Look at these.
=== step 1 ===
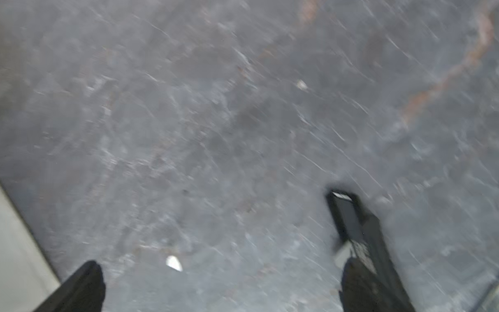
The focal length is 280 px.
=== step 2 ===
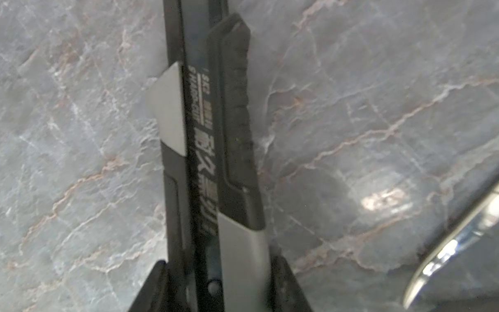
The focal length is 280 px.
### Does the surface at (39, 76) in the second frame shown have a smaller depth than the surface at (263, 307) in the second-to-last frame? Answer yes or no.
yes

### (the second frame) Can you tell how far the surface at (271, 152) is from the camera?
9.5 cm

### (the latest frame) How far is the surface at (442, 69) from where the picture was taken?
8.6 cm

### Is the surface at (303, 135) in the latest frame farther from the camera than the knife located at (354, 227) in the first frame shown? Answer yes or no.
no

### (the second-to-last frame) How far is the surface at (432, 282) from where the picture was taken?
19.3 cm

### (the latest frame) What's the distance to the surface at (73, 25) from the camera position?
9.1 cm

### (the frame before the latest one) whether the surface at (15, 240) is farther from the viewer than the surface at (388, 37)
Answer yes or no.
yes

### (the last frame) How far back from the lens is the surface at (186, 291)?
7.5 cm

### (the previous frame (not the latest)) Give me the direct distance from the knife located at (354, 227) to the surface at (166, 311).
15.2 cm

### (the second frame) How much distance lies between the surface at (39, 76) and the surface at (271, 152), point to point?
9.2 cm

